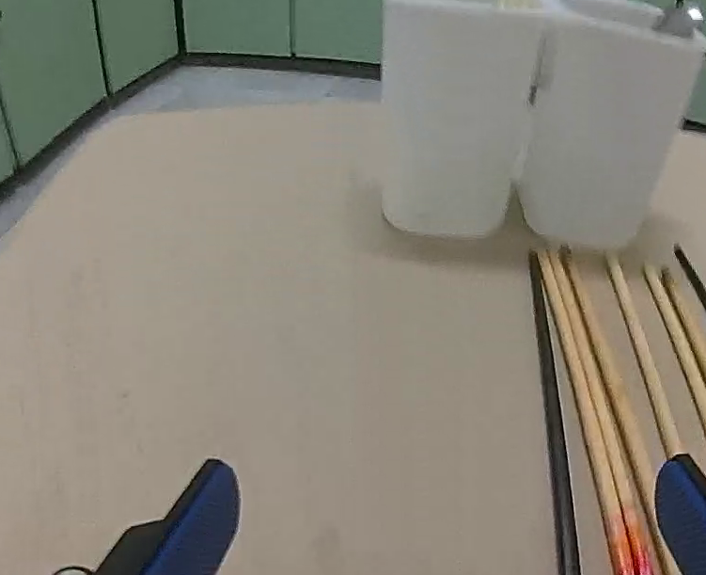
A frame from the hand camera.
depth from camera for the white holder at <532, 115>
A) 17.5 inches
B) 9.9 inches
B)
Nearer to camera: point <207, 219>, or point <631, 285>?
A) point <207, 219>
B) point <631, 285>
B)
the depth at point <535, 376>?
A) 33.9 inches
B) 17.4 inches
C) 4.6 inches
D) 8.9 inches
D)
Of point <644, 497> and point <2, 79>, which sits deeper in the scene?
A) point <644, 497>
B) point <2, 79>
B)
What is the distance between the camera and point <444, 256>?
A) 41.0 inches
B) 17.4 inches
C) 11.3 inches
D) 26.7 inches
C)
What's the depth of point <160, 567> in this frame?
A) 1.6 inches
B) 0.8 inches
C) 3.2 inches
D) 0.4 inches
C)
